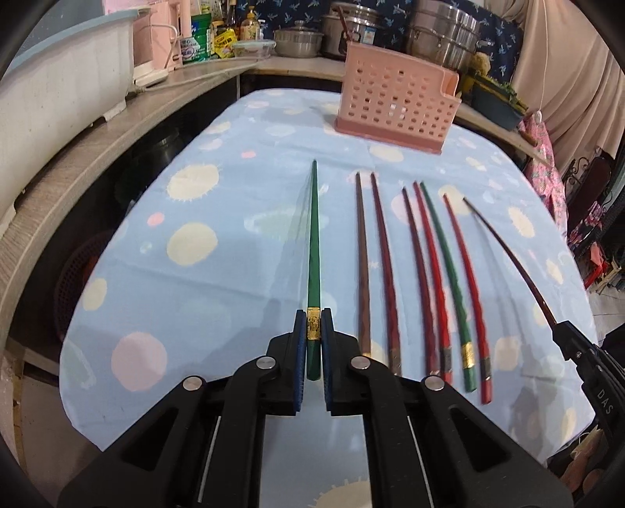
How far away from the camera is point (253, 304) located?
165mm

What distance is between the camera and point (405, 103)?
282mm

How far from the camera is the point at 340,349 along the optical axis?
0.088 m

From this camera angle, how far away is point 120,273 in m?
0.162

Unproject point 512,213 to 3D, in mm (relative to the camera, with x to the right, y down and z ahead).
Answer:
(309, -61, 273)

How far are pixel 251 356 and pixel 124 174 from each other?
22.05 inches

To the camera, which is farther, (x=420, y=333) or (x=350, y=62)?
(x=350, y=62)

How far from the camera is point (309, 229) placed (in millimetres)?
211

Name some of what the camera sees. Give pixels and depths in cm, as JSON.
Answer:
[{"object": "pink basket", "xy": [395, 97], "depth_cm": 28.2}, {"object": "tablecloth", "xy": [234, 273], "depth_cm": 17.7}]

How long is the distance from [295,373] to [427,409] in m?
0.045

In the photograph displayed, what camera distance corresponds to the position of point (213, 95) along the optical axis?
0.486 m

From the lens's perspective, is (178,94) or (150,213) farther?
(178,94)

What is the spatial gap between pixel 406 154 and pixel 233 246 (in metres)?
0.278

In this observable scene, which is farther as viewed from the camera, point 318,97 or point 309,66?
point 309,66

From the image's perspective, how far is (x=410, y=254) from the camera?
0.205 metres

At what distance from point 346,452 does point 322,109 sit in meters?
0.490

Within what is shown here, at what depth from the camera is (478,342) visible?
157 millimetres

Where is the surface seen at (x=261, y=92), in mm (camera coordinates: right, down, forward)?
(-120, -368, 453)
